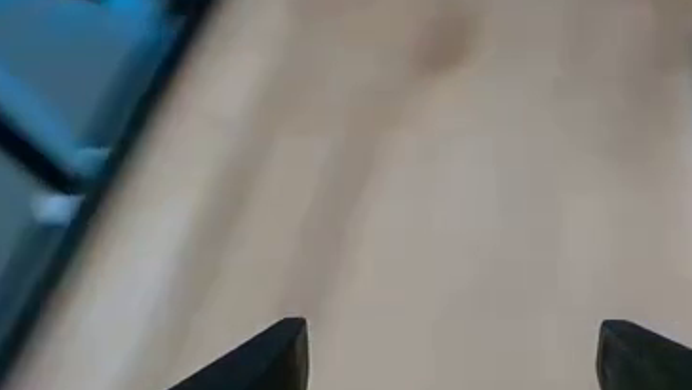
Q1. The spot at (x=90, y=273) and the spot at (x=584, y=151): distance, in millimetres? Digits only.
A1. 388

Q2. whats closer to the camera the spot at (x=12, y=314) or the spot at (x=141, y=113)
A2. spot at (x=12, y=314)

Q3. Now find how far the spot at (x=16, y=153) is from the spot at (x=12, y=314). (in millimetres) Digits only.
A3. 1436

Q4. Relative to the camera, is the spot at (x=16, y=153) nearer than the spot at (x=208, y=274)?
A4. nope

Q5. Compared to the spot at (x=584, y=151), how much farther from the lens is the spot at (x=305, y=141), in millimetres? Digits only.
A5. 94

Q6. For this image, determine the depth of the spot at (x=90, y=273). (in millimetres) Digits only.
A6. 500

